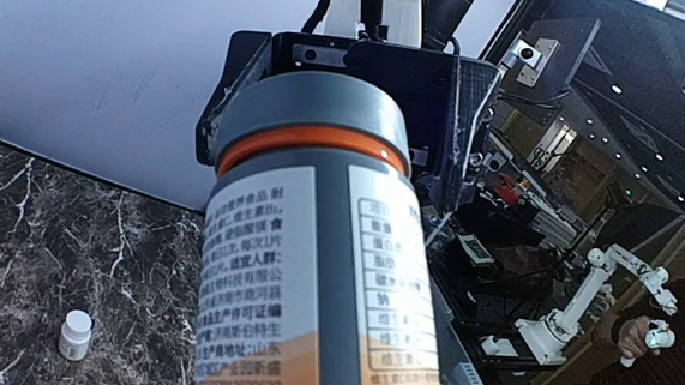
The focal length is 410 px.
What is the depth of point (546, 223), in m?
3.635
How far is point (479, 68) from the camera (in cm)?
16.4
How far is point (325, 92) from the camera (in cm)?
9.0
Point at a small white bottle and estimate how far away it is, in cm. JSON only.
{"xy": [76, 328], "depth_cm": 35.7}
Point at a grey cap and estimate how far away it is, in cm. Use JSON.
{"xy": [308, 97], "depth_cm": 8.9}
